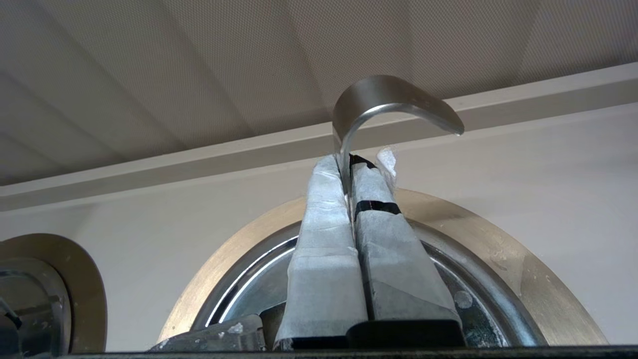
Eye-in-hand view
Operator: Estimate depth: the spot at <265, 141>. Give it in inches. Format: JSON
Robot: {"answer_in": 11}
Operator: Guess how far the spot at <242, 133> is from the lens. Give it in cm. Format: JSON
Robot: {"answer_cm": 30}
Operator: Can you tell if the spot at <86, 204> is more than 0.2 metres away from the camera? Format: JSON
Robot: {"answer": true}
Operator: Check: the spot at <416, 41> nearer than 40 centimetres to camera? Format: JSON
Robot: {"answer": true}
